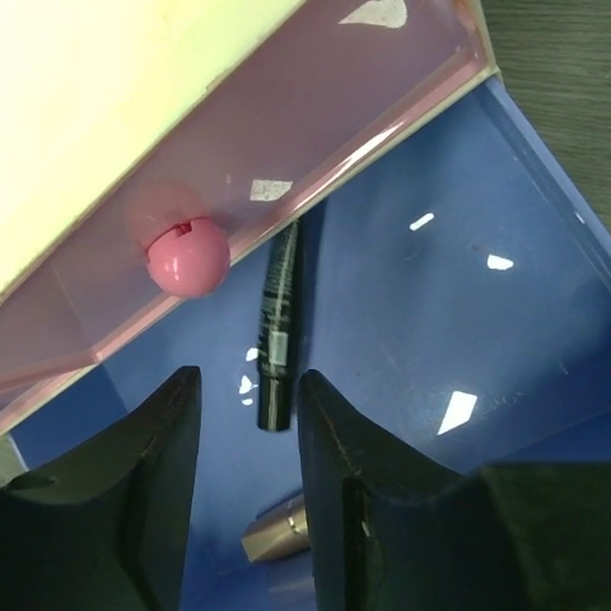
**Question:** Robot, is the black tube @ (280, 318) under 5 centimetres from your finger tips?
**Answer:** No.

